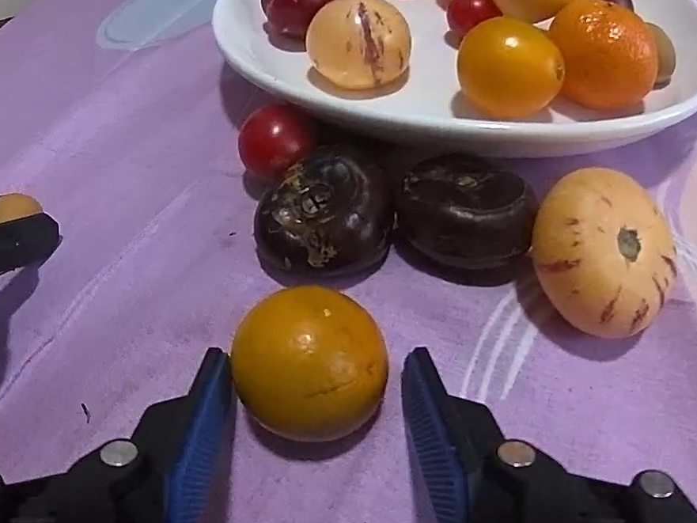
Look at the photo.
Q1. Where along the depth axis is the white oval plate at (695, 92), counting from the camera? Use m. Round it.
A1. 0.14

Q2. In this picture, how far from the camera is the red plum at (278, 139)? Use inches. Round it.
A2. 7

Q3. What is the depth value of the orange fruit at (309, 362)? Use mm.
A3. 104

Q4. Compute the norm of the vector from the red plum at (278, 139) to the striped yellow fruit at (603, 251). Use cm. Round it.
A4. 11

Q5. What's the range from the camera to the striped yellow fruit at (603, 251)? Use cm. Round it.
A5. 11

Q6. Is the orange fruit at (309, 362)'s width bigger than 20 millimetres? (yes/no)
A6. yes

